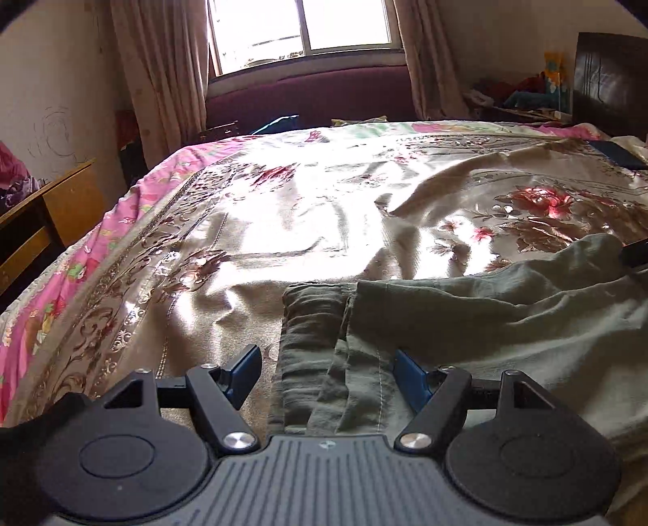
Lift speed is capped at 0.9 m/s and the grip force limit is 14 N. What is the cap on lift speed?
0.9 m/s
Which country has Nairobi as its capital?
Kenya
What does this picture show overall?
A robot gripper is held over a bed in a room, with a piece of cloth near its jaws and a bright window behind.
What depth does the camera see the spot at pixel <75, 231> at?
0.845 metres
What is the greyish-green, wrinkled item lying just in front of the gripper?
A piece of folded cloth
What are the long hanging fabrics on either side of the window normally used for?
Blocking light and giving privacy
